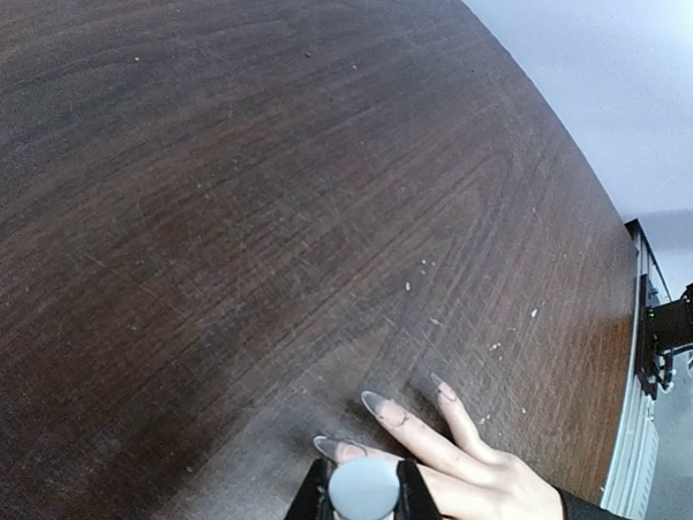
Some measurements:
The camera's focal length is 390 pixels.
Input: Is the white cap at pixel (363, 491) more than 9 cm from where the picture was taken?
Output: No
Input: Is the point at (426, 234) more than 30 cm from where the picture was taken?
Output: No
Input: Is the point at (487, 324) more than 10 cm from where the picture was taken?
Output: Yes
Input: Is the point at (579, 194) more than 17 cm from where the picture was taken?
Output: Yes
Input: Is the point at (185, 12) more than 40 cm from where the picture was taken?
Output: No
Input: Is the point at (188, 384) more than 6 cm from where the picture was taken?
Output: Yes
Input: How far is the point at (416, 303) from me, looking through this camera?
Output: 20.6 cm
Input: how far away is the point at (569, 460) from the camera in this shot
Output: 23.5 cm
